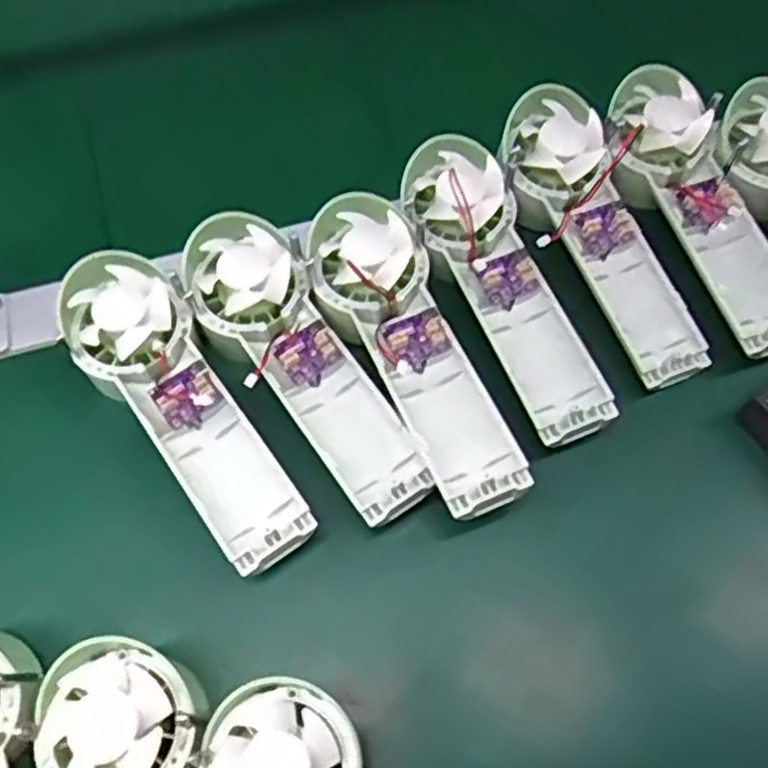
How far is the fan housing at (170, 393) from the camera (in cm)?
36.8
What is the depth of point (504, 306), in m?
0.38
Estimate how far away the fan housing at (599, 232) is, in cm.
41.9
